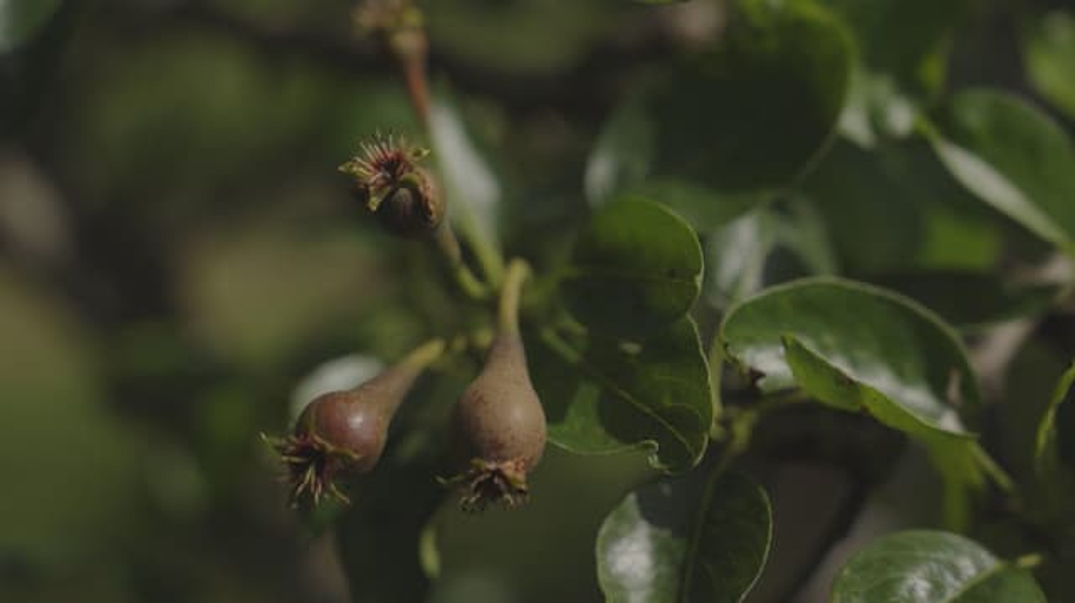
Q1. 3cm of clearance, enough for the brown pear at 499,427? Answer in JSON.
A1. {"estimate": true}

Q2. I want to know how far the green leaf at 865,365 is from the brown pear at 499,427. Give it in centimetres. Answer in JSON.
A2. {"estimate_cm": 7.7}

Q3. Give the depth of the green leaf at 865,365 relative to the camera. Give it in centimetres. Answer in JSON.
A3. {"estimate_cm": 38.3}

